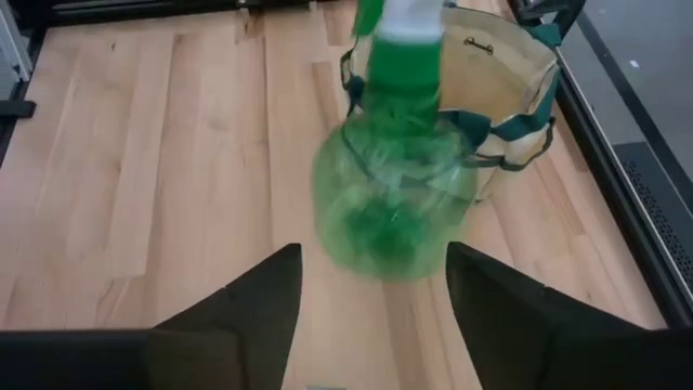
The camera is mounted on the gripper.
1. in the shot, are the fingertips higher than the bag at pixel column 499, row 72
no
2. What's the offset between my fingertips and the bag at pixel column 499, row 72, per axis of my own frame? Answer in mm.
150 mm right, 50 mm up, 286 mm forward
